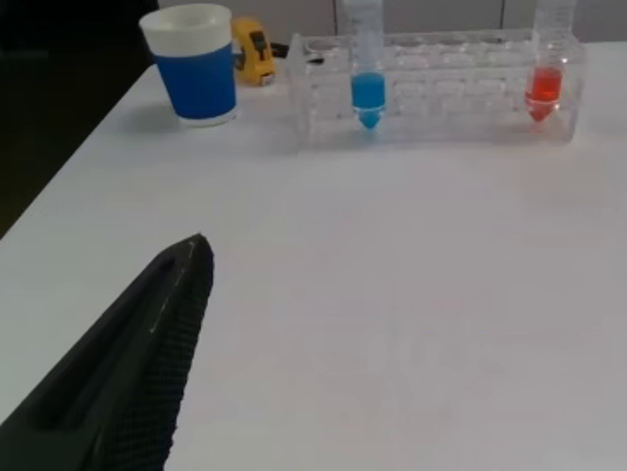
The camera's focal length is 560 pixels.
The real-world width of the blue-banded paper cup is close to six centimetres.
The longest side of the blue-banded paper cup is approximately ten centimetres.
